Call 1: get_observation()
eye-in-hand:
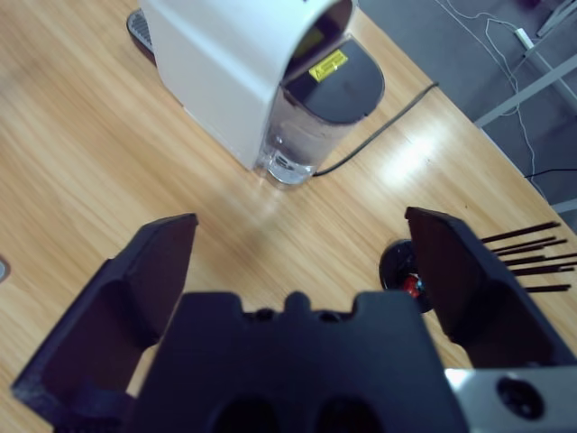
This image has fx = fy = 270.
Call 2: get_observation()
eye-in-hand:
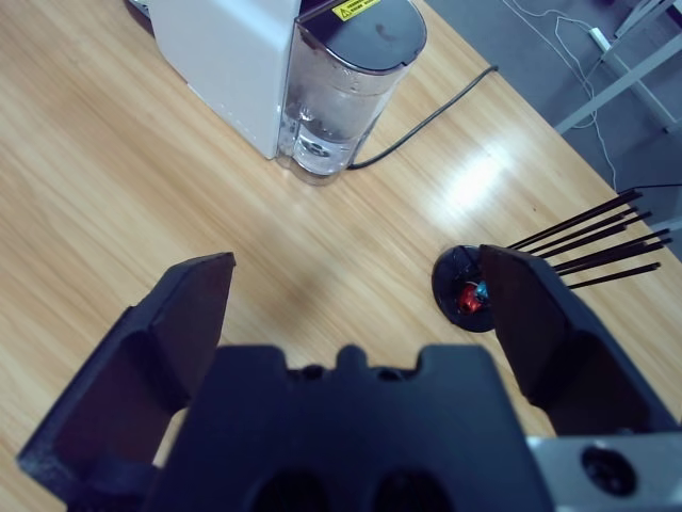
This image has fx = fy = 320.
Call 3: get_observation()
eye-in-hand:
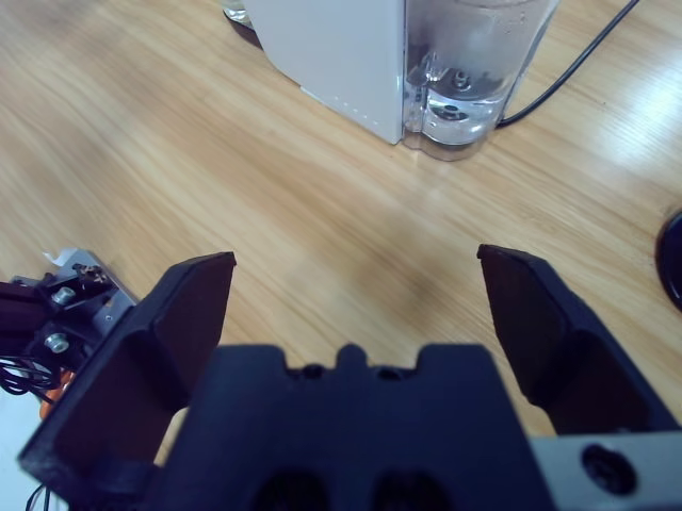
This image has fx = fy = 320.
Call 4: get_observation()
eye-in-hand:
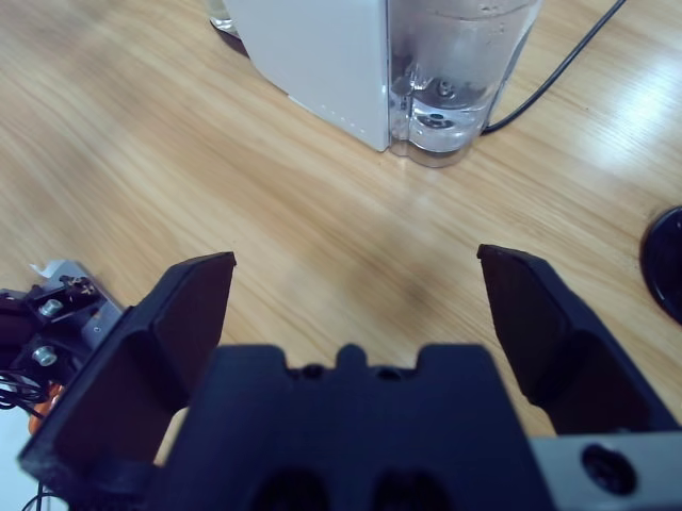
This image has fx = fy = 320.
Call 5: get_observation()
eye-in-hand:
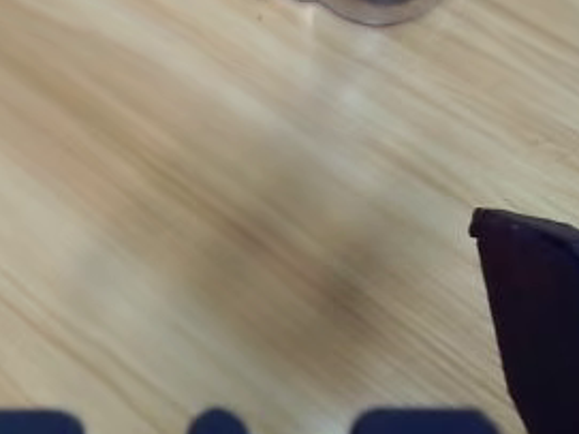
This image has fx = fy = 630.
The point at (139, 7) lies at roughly 11.7 inches from the camera.
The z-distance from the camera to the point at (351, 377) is 10.0 inches.
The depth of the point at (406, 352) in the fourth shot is 10.2 inches.
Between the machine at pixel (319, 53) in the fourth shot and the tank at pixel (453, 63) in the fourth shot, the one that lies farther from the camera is the machine.
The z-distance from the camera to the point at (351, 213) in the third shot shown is 11.6 inches.
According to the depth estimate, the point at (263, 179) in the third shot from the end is 12.4 inches from the camera.
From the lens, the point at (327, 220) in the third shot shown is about 11.6 inches away.
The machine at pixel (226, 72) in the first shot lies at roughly 9.8 inches from the camera.
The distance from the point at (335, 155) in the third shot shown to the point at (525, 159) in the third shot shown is 6.8 inches.
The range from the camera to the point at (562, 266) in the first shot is 9.4 inches.
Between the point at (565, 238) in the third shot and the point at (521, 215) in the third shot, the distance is 1.5 inches.
